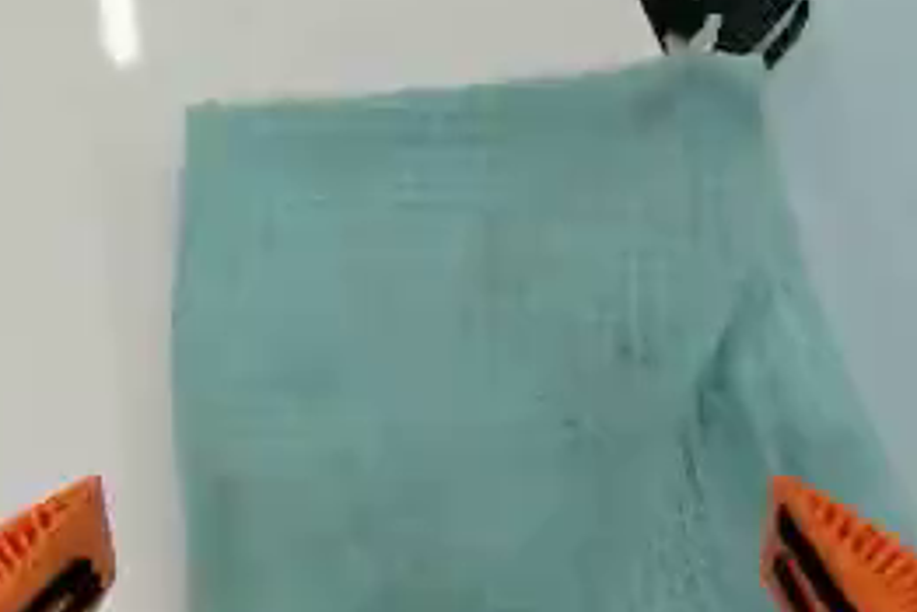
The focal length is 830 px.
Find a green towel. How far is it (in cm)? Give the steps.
Location: (509, 358)
Opposite edges: (192, 542), (890, 484)
Span in the image = √((890 − 192)² + (542 − 484)²) = 700 px
Real span ≈ 18.5 cm
Depth = focal length × real span / span in the image = 830 × 18.5 / 700 = 21.9 cm
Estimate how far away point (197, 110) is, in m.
0.261
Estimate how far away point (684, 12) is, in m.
1.060
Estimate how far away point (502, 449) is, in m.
0.227
